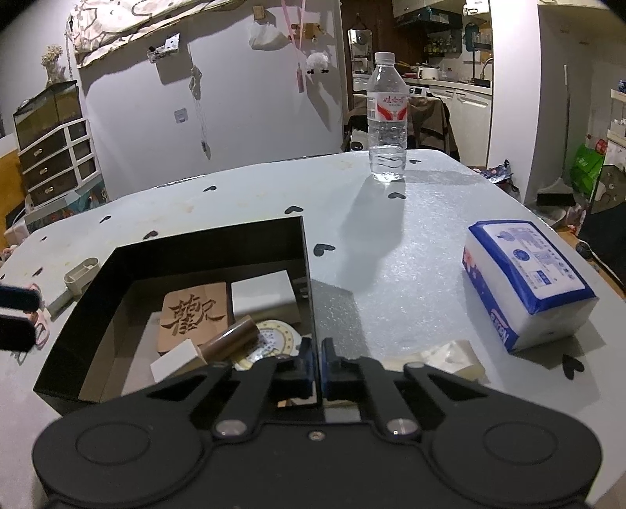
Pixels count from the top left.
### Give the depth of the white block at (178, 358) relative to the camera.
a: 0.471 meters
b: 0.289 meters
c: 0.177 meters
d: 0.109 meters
c: 0.177 meters

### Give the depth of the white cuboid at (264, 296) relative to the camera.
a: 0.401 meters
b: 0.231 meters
b: 0.231 meters

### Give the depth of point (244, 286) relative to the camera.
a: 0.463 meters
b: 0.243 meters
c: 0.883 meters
b: 0.243 meters

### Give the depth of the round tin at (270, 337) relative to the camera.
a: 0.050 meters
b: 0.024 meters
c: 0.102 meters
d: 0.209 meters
d: 0.209 meters

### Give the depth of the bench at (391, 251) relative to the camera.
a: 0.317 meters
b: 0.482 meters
a: 0.317 meters

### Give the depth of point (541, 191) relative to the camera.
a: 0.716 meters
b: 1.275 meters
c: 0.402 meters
b: 1.275 meters

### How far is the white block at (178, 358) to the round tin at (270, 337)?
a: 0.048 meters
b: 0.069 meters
b: 0.069 meters

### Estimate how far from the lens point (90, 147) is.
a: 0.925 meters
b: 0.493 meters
a: 0.925 meters

